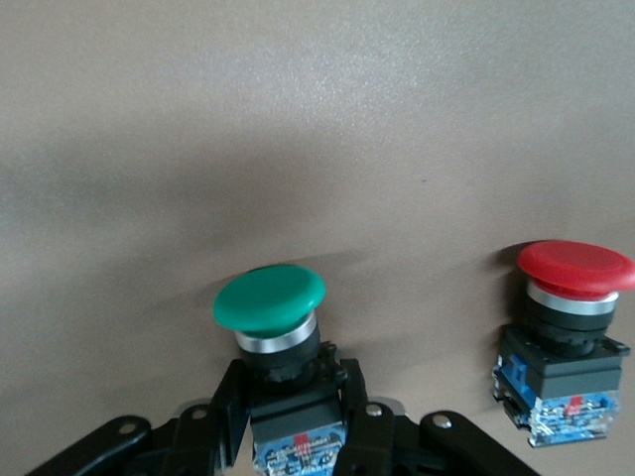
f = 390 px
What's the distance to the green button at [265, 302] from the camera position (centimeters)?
12.5 cm, roughly.

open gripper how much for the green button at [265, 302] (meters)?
Around 0.037 m across.

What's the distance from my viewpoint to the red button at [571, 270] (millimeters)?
The red button at [571, 270] sits about 133 mm away.

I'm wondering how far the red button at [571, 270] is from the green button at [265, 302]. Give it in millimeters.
107 mm

